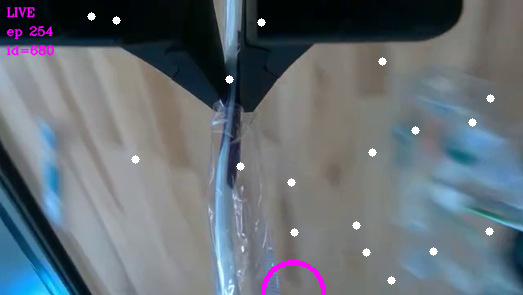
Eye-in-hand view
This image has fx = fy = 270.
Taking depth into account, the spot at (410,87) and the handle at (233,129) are 288 millimeters apart.
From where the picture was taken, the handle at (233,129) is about 104 millimeters away.
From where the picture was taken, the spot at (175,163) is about 373 millimeters away.
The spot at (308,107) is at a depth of 327 millimeters.
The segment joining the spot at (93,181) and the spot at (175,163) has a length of 136 millimeters.
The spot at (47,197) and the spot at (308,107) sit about 423 millimeters from each other.
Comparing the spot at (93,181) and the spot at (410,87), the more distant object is the spot at (93,181).
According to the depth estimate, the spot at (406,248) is 407 millimeters from the camera.
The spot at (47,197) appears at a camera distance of 411 millimeters.
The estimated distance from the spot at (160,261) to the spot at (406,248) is 405 millimeters.
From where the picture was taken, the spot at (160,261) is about 454 millimeters away.
